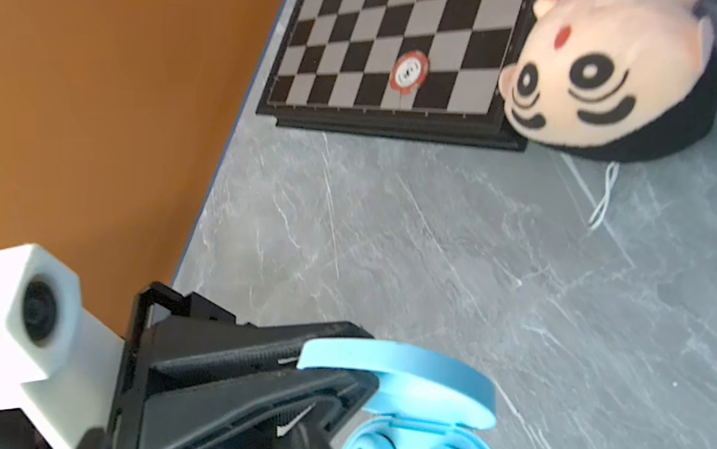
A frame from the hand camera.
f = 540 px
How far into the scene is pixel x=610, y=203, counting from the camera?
Roughly 43.4 cm.

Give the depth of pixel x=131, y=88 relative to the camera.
That's 68.6 cm.

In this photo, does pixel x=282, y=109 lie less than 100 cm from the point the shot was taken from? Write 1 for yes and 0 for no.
1

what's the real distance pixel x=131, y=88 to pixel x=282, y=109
Approximately 22.9 cm.

